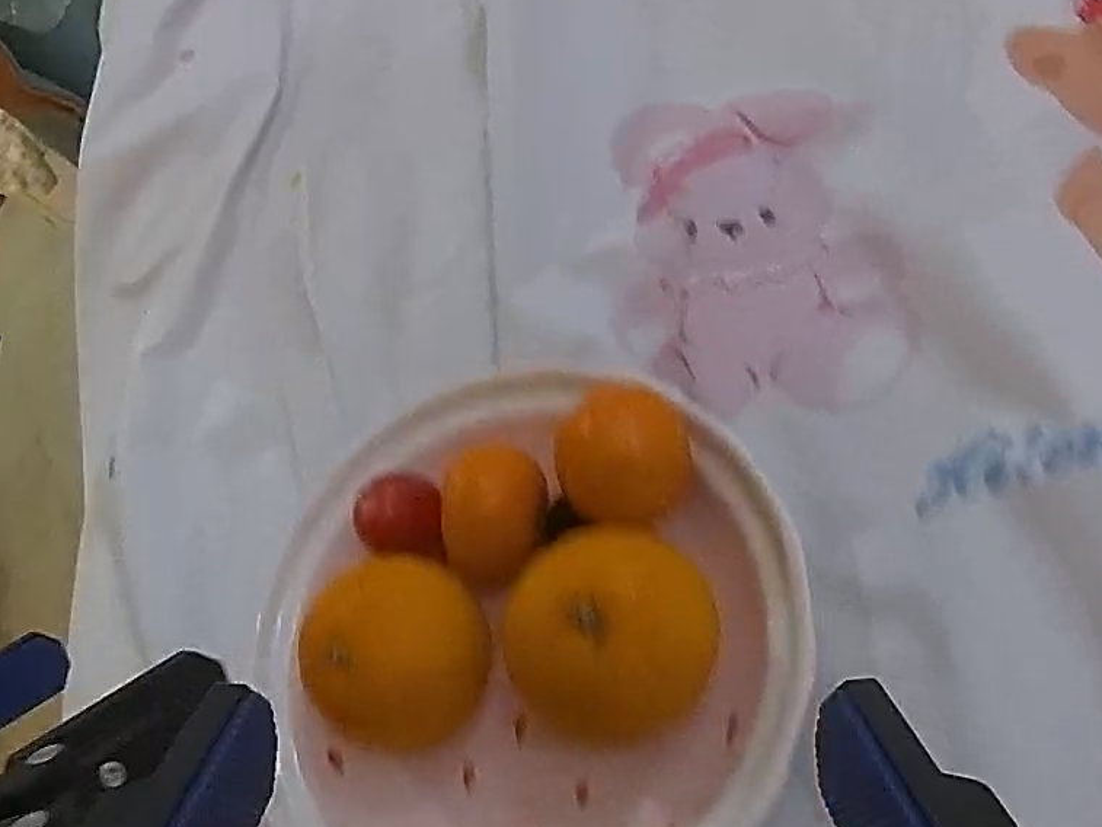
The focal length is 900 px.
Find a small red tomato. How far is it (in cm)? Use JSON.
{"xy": [399, 514], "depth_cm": 29.7}
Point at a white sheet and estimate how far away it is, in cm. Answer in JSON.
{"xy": [390, 134], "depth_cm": 41.0}
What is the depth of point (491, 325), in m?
0.343
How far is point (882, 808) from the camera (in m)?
0.092
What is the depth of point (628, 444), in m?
0.258
